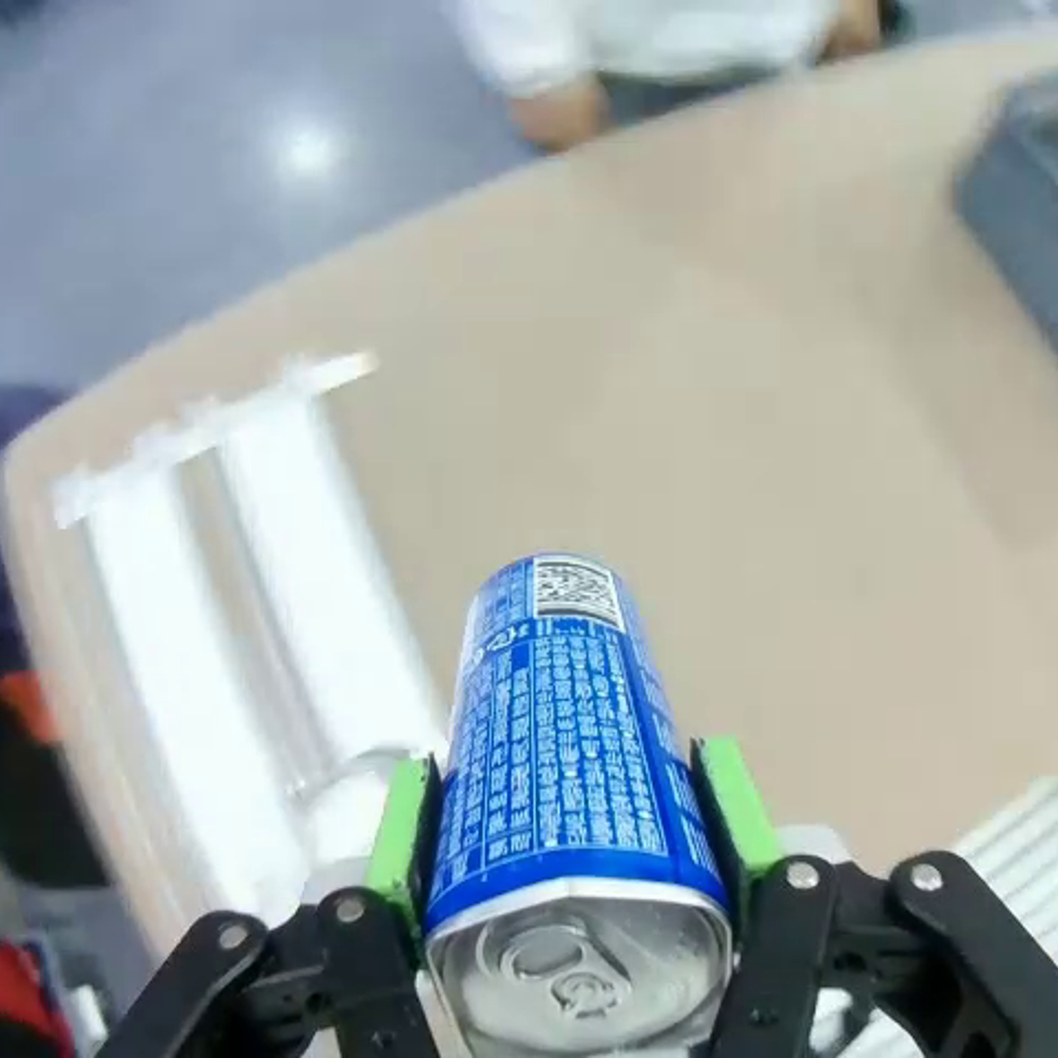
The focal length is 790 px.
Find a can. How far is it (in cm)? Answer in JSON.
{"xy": [574, 913], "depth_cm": 10.6}
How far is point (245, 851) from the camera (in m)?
0.478
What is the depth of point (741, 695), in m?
0.498
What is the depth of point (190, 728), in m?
0.494
